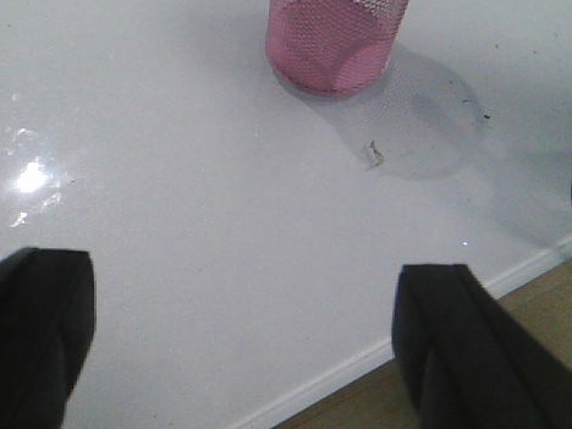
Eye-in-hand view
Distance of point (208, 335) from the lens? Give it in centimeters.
30.9
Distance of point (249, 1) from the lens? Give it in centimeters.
39.5
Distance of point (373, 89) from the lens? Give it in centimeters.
37.4
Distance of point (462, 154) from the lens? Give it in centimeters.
36.1
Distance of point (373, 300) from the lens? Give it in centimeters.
32.3
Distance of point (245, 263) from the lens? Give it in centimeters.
32.5
